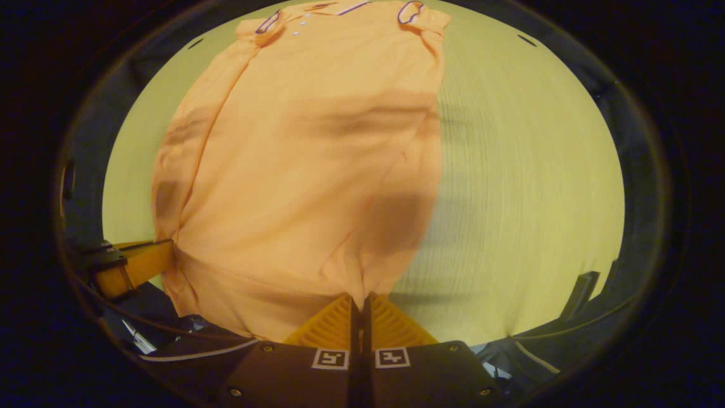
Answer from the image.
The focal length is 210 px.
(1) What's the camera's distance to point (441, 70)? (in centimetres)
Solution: Around 14 cm.
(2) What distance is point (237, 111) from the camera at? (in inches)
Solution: Roughly 6 in from the viewpoint.
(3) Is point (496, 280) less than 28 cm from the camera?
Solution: yes
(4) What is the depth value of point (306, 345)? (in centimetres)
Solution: That's 7 cm.
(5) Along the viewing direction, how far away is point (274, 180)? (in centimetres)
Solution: Looks like 14 cm.
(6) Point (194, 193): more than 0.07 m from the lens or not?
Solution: yes
